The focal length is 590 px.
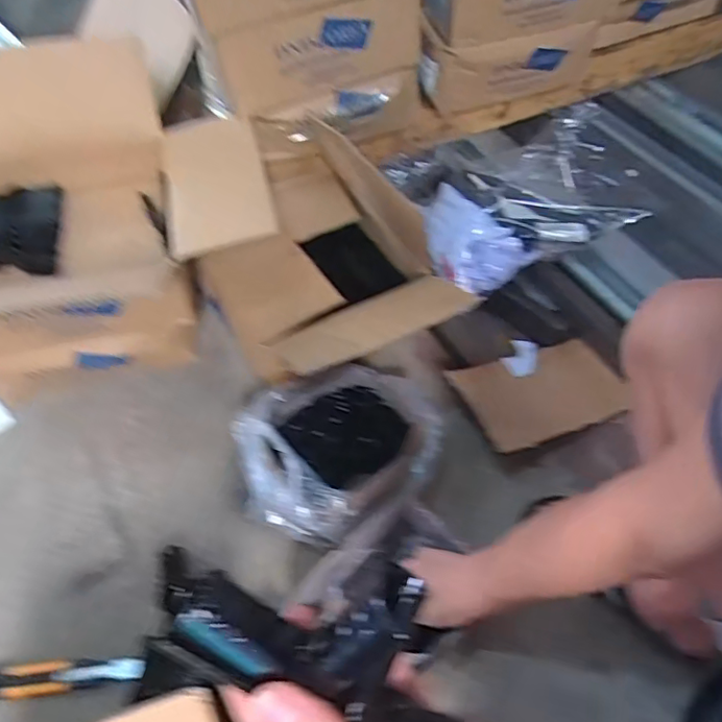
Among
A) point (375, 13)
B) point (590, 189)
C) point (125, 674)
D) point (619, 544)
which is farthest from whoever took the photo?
point (590, 189)

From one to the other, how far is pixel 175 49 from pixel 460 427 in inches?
35.94

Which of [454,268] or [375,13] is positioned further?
[454,268]

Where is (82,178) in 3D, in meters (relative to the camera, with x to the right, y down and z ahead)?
(-0.423, -0.277, 0.885)

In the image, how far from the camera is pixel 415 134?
107.4cm

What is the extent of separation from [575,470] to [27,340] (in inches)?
30.93

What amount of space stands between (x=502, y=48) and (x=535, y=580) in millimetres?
858

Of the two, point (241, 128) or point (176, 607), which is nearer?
point (176, 607)

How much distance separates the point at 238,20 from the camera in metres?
0.748

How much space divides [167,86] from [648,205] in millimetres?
951

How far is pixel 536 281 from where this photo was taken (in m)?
1.000

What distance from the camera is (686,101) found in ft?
4.058

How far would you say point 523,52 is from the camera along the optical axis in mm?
1002

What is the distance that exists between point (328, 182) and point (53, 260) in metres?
0.444

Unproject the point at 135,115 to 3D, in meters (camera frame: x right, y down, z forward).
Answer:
(-0.328, -0.358, 0.841)

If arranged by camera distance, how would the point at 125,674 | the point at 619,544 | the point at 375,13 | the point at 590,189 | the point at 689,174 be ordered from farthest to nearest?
the point at 689,174
the point at 590,189
the point at 375,13
the point at 125,674
the point at 619,544

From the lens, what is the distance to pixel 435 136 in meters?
1.115

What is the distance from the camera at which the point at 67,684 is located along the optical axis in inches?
27.82

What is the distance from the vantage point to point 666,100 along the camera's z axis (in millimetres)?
1235

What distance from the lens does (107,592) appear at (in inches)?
29.64

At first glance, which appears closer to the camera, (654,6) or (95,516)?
(95,516)

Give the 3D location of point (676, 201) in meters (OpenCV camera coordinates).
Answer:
(0.534, -0.269, 0.987)

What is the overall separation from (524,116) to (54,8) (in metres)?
1.363
